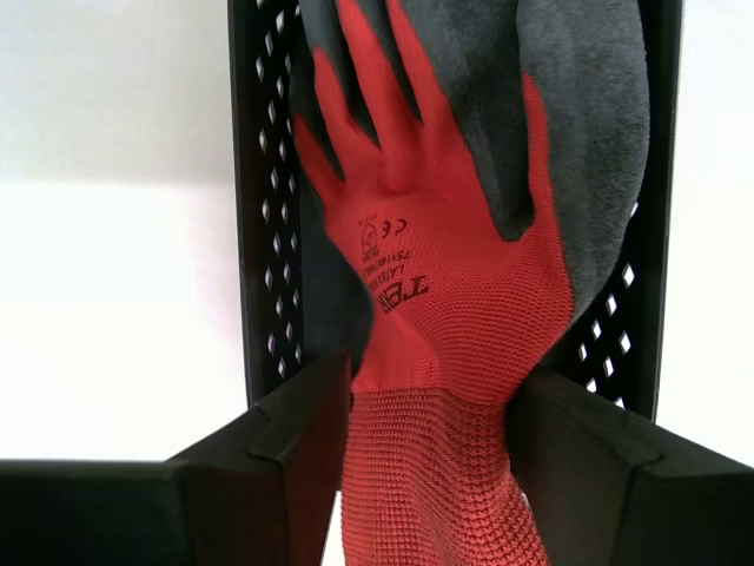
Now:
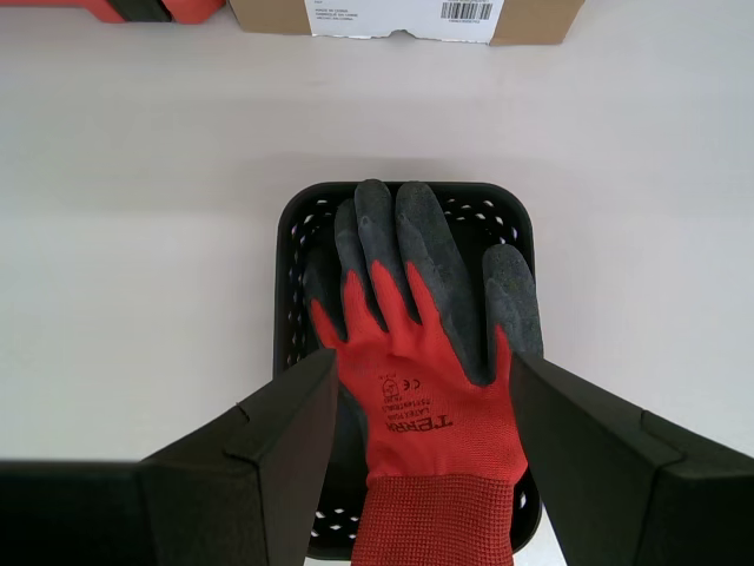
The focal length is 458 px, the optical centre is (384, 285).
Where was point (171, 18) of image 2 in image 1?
out of view
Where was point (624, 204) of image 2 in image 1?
out of view
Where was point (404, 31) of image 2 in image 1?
out of view
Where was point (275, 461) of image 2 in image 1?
on the gripper
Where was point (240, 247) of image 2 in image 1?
[194, 52]
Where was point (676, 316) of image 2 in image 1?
out of view
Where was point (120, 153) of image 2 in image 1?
out of view
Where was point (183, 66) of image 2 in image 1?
out of view
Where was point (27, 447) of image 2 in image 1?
out of view
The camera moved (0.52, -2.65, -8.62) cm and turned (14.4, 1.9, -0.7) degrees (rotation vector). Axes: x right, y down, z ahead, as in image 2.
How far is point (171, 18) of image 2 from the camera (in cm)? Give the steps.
Match in image 1: out of view, so can't triangulate
Depth ≈ 32.8 cm
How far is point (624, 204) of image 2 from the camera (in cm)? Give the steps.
Match in image 1: out of view, so can't triangulate
Depth ≈ 30.7 cm
